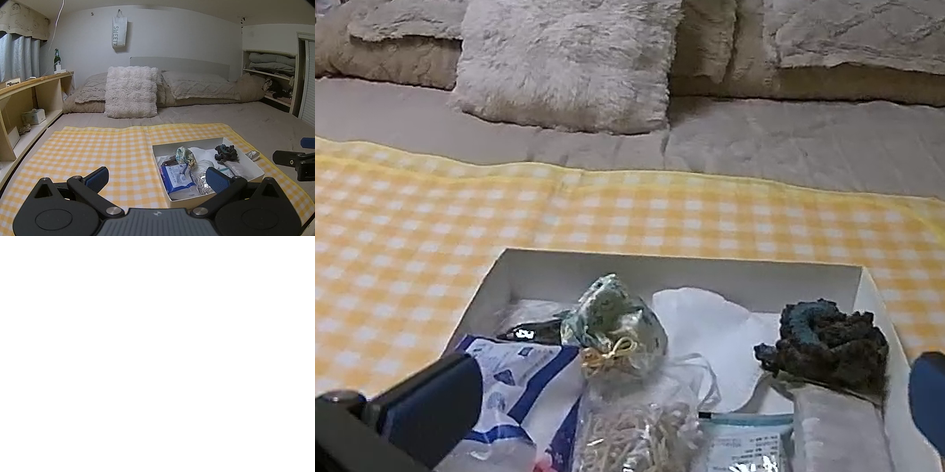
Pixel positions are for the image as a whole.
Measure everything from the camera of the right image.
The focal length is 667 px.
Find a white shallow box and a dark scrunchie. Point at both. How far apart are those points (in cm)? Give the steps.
White shallow box: at (679, 266), depth ≈ 55.8 cm
Dark scrunchie: at (830, 338), depth ≈ 45.4 cm
Gap across the image ≈ 11.7 cm
Depth gap = 55.8 − 45.4 = 10.4 cm
Total distance = √(gap across the image² + depth gap²) = √(11.7² + 10.4²) = 15.7 cm
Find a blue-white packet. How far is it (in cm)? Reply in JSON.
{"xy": [518, 391], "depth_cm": 38.4}
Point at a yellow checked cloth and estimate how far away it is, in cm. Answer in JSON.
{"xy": [331, 235], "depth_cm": 63.1}
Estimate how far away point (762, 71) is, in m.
1.11
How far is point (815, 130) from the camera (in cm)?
101.1
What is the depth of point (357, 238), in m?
0.64
